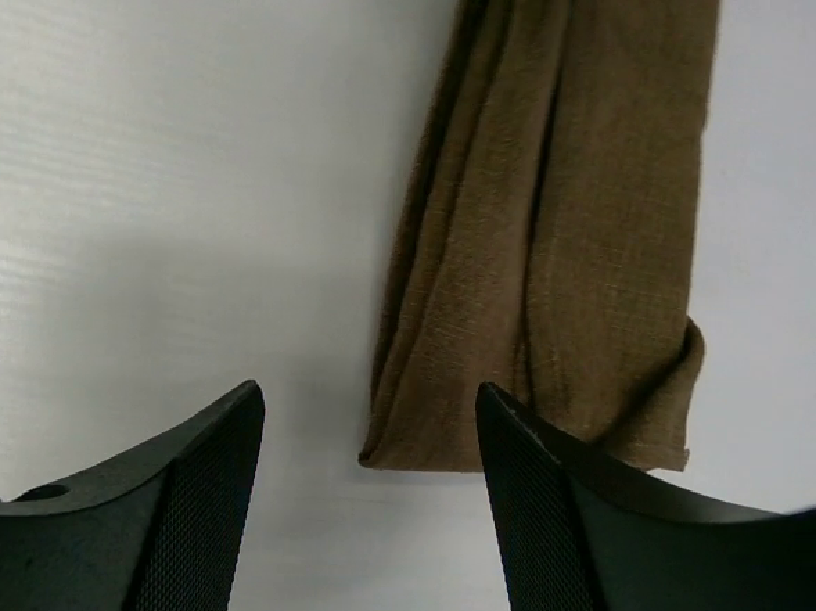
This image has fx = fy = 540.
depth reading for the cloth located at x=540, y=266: 7.8 inches
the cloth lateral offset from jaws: 2.5 inches to the right
